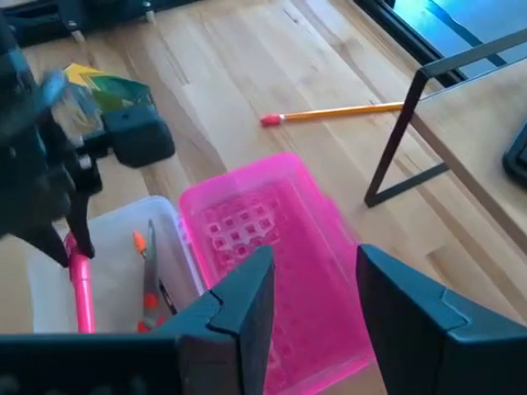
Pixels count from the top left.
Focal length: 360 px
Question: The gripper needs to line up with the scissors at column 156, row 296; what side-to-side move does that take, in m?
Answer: About 0.128m to the left, I think.

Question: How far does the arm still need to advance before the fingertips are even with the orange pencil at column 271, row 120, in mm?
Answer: 346mm in the pointing direction.

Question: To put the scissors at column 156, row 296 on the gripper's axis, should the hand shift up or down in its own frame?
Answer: Shift down.

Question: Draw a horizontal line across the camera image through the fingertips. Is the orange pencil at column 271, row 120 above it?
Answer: Yes.

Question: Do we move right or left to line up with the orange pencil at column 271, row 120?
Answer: Left.

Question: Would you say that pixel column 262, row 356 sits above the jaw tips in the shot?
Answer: No.

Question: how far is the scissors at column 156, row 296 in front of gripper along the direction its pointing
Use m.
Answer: 0.173m.

